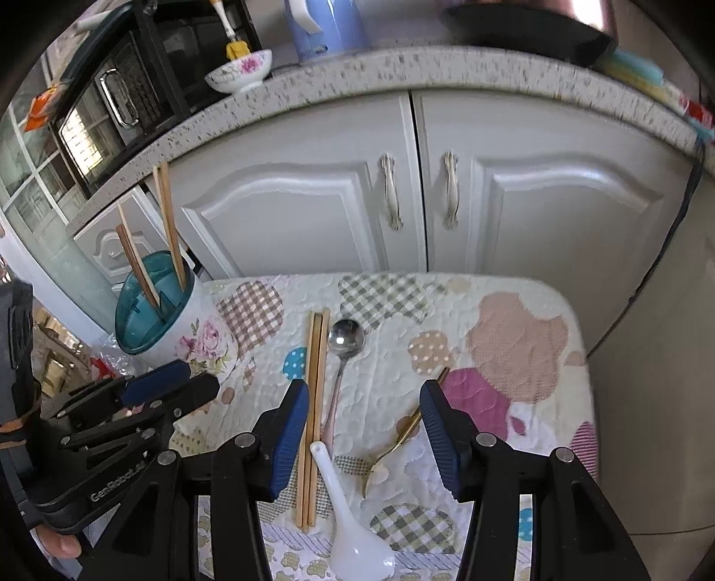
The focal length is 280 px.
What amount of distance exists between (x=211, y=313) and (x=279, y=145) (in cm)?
21.3

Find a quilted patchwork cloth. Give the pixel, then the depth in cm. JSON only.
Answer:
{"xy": [527, 330], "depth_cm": 25.7}

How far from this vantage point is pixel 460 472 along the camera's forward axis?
0.069m

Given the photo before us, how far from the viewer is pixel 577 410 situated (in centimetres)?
19.4

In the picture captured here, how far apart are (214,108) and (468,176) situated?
30.9 centimetres

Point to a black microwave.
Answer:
(107, 107)

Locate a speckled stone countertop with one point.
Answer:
[339, 67]

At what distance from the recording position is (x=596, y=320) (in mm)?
423

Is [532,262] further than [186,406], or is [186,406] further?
[532,262]

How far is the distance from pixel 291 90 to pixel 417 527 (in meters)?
0.419

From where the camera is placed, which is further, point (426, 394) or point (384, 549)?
point (384, 549)

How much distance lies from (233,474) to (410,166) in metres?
0.324

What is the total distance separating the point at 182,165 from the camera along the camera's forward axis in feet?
0.970

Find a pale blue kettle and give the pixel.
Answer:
(325,27)

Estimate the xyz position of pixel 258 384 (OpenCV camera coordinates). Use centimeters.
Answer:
(-11.5, 7.5, 28.9)

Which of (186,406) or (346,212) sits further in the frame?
(346,212)

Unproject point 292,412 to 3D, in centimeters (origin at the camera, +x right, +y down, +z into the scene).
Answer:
(-2.6, 3.6, 9.7)

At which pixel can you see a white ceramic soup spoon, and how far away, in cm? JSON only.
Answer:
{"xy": [352, 527], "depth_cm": 18.5}

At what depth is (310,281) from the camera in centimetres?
36.4

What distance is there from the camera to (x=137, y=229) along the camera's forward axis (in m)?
0.387

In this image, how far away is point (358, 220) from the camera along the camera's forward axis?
0.363m

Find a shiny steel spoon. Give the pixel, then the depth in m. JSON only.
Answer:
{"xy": [345, 342], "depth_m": 0.280}

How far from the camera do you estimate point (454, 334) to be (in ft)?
0.907
